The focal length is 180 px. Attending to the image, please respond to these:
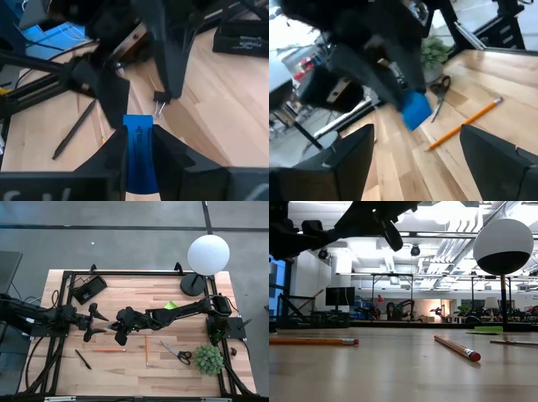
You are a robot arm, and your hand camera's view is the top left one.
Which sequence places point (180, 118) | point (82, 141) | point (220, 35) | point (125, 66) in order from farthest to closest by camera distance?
point (125, 66) → point (220, 35) → point (82, 141) → point (180, 118)

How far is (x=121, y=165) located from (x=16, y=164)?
38.5cm

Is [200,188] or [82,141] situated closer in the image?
[200,188]

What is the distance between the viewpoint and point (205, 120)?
0.30m

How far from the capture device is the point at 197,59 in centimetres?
38.4

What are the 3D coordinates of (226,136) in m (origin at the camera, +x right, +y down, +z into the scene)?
(0.137, 0.054, 0.279)

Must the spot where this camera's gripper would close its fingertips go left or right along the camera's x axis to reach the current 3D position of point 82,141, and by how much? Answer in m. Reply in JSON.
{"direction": "left", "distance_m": 0.104}

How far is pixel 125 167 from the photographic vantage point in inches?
3.33

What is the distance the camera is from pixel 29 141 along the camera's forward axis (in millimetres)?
374

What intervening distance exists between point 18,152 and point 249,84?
1.519 ft

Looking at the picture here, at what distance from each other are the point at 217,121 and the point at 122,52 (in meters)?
0.20

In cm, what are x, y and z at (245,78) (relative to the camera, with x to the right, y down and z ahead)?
(19.3, -3.9, 32.9)

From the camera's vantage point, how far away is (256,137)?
26.8cm

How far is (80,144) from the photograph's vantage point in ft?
1.11

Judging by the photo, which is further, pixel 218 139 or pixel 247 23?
pixel 247 23

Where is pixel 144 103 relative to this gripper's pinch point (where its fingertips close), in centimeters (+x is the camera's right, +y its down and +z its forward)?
(1.6, -1.1, 24.4)

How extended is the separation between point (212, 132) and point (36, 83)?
41.9 centimetres

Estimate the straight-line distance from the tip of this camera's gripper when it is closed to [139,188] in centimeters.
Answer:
3.2

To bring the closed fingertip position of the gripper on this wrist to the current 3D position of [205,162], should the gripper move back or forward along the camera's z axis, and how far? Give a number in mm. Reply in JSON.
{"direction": "back", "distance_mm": 46}

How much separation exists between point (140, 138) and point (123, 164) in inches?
1.25

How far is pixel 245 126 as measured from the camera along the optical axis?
11.05 inches

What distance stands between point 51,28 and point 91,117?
1.509 feet

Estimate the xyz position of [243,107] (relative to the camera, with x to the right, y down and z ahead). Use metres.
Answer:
(0.173, 0.011, 0.300)

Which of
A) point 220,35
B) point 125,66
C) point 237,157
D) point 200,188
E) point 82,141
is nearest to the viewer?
point 200,188

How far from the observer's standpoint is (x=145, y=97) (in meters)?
0.36

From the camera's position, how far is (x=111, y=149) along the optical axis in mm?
72

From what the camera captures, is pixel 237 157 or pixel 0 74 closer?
pixel 237 157
